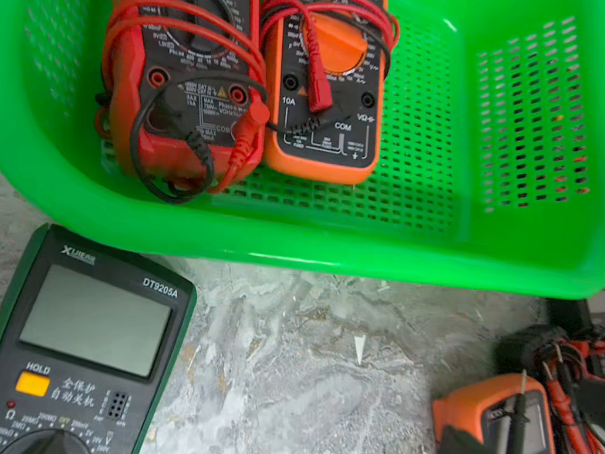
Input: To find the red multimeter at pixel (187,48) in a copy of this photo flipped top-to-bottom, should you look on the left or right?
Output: left
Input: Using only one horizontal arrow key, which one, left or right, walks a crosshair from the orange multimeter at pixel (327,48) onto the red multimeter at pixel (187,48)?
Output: left
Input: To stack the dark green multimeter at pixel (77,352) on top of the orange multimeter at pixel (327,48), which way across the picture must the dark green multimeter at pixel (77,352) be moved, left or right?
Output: right
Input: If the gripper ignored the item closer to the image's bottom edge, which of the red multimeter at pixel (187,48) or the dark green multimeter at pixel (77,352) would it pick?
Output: the red multimeter
